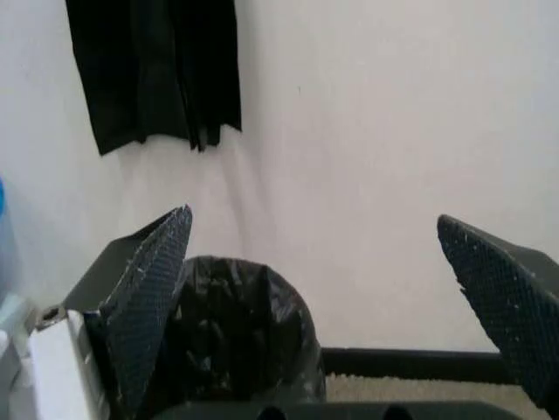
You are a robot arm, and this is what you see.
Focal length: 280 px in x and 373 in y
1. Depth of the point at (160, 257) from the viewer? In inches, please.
around 3.7 in
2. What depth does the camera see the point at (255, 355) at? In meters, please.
around 0.411 m
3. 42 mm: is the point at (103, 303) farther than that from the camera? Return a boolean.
true
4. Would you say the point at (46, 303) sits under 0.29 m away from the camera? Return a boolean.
false
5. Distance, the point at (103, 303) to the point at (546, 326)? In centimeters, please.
around 11.1 cm
